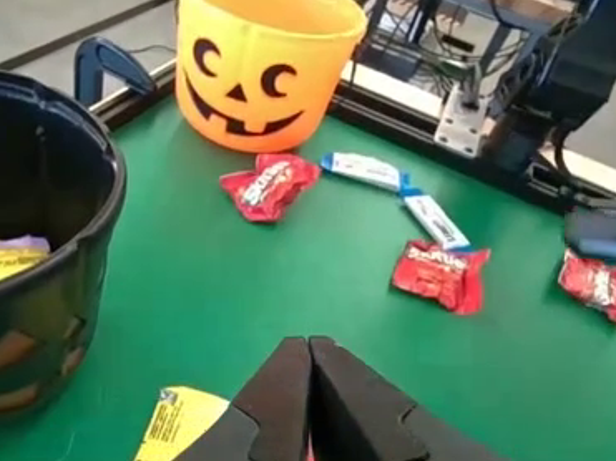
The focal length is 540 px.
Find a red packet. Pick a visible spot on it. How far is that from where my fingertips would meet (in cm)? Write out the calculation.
Where the fingertips would meet: at (312, 364), depth ≈ 11.0 cm
Red packet: at (264, 189), depth ≈ 46.4 cm
Ahead = object depth − fingertip depth = 46.4 − 11.0 = 35.4 cm
Right of the fingertips ≈ -0.8 cm
Down from the fingertips ≈ -8.8 cm
Straight-line distance = √(ahead² + right² + down²) = √(35.4² + (-0.8)² + (-8.8)²) = 36.5 cm
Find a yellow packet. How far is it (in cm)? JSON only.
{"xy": [190, 408], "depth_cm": 31.8}
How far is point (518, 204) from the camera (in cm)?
59.1
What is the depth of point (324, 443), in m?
0.09
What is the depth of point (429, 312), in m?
0.44
